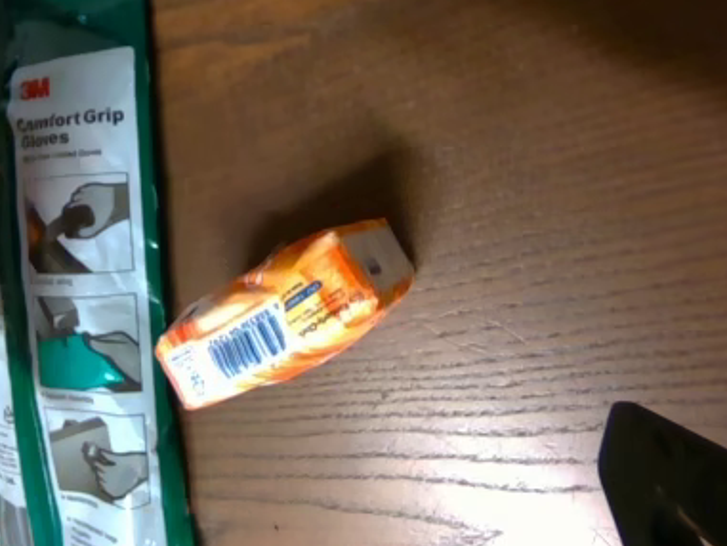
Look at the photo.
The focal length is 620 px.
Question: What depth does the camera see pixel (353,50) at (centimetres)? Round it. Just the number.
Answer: 21

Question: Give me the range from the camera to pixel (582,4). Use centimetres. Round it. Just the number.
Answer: 19

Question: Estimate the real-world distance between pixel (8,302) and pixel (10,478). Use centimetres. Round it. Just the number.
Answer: 8

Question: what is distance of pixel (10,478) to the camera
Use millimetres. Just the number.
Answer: 266

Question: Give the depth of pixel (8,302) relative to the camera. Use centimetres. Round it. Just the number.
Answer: 25

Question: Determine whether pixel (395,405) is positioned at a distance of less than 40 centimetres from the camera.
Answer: yes

